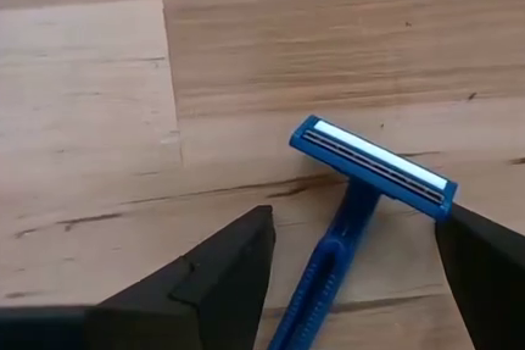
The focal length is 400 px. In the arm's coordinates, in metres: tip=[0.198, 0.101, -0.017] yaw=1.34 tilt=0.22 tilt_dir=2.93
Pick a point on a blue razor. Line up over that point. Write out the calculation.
Blue razor: pixel (345, 217)
Where the gripper would land: (359, 217)
Gap right in the image ≈ -0.004 m
Gap up in the image ≈ 0.000 m
Image right, in the arm's axes = (cos(yaw), sin(yaw)) = (cos(1.34), sin(1.34)) = (0.229, 0.973)
Image up, in the arm's axes = (-sin(yaw), cos(yaw)) = (-0.973, 0.229)
Move = gap right × image right + gap up × image up = -0.004 × (0.229, 0.973) + 0.000 × (-0.973, 0.229) = (-0.001, -0.004) m
Goal = tip + move = (0.198, 0.101) + (-0.001, -0.004) = (0.197, 0.097) m
Distance to move = √((-0.001)² + (-0.004)²) = 0.004 m
Lined up already (within 0.02 m)? 0.004 < 0.02, so yes
